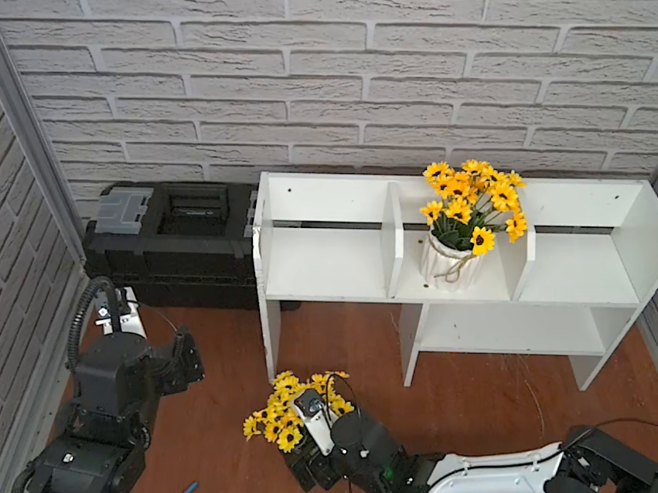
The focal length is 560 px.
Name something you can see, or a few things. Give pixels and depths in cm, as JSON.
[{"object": "black plastic toolbox", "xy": [161, 244], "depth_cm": 101.6}, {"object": "white wooden shelf unit", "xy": [589, 252], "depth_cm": 90.2}]
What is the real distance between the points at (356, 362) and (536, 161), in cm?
53.0
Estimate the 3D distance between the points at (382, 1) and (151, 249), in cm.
56.5
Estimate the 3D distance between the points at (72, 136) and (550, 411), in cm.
102.4
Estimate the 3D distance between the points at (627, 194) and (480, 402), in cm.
41.8
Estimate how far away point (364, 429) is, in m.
0.68
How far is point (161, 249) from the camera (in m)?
1.03
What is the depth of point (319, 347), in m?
1.07
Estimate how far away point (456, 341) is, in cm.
94.5
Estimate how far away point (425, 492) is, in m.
0.65
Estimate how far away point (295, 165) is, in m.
1.11
